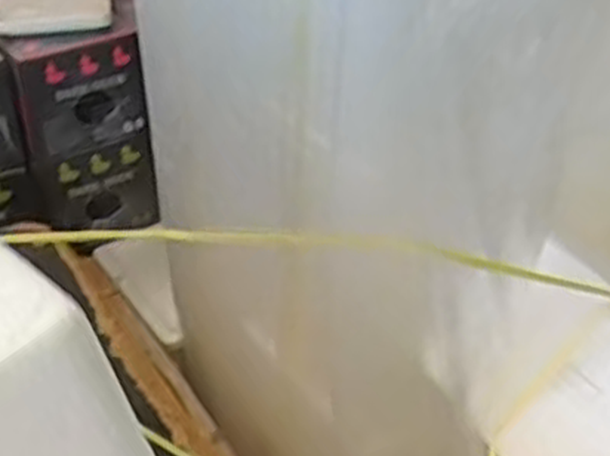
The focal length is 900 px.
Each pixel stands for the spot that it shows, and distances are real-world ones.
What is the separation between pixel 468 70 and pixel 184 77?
0.437 metres

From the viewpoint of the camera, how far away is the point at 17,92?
3.936 feet

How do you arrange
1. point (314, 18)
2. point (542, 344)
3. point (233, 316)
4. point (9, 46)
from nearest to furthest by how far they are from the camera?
point (542, 344), point (314, 18), point (233, 316), point (9, 46)

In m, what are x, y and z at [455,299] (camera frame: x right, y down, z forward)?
(0.089, 0.043, 0.534)

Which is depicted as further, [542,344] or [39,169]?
[39,169]

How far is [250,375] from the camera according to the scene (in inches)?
36.84

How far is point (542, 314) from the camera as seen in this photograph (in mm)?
521

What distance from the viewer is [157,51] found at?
90.8 cm

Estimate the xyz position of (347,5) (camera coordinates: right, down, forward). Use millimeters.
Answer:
(26, -138, 560)

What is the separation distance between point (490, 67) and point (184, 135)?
498mm

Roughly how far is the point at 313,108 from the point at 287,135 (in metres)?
0.059

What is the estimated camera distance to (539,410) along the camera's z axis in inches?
20.49

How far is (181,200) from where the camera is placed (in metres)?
0.981

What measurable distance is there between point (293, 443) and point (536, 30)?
0.531 meters

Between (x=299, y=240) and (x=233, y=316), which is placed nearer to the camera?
(x=299, y=240)

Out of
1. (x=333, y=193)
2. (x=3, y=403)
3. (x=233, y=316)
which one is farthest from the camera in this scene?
(x=233, y=316)

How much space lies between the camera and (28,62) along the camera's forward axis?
118.6 cm

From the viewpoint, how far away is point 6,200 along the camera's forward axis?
1256mm

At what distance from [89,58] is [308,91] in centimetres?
65.0

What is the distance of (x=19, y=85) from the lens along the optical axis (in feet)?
3.925

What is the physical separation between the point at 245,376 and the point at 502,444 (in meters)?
0.464

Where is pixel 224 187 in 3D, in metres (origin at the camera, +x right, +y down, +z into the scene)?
(-0.078, -0.039, 0.869)

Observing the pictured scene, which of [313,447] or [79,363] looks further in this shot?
[313,447]
